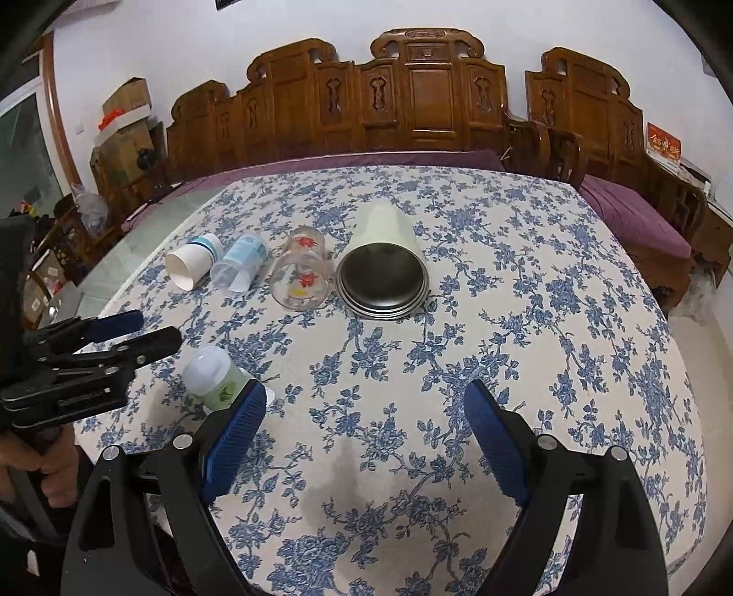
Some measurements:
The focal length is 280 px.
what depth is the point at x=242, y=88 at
~1136 mm

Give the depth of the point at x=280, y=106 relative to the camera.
~1162 mm

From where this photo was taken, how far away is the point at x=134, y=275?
~462 mm

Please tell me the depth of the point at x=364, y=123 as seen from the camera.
~1136 mm

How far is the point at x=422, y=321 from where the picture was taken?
~290 mm

